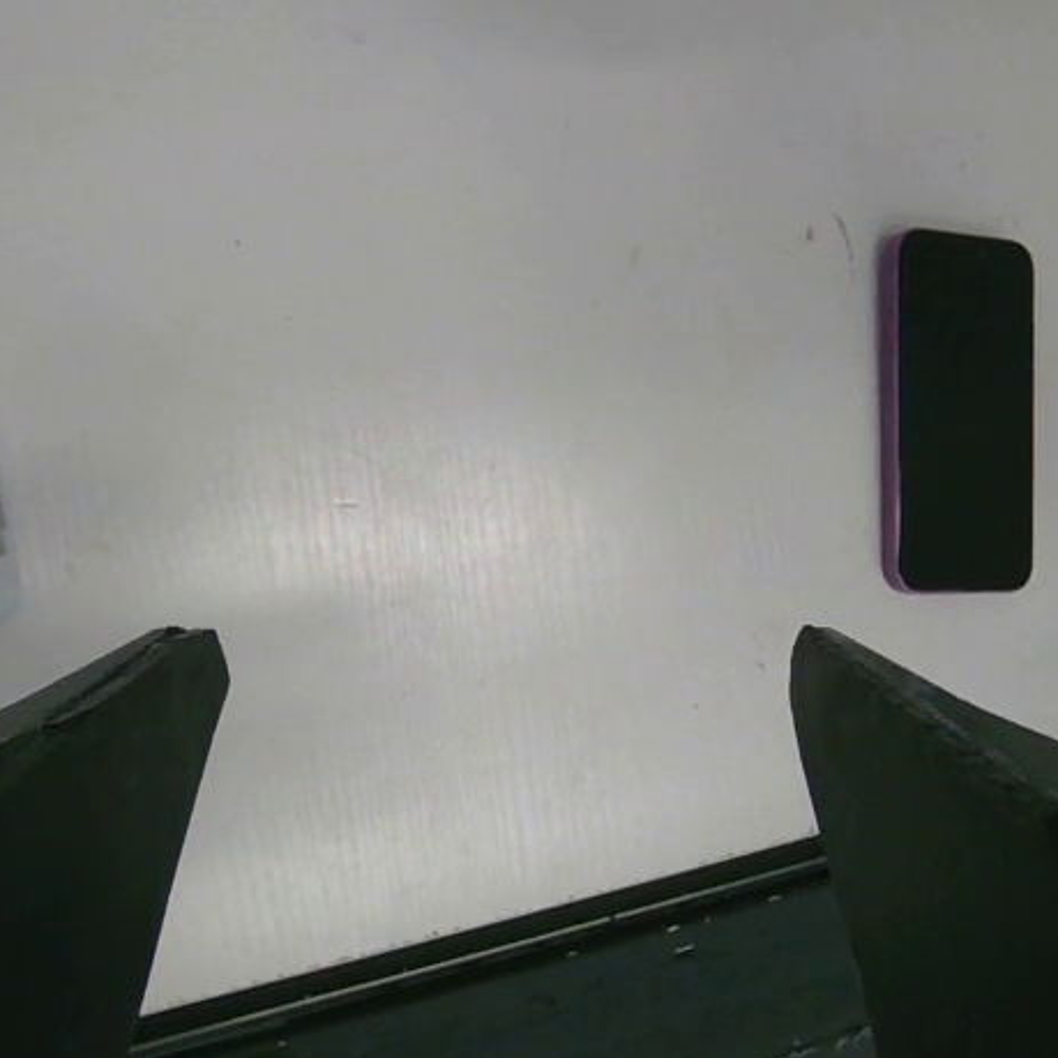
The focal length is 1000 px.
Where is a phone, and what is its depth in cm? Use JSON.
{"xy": [960, 469], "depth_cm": 40.7}
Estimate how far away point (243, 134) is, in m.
0.325
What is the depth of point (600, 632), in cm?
36.1
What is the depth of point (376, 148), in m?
0.340
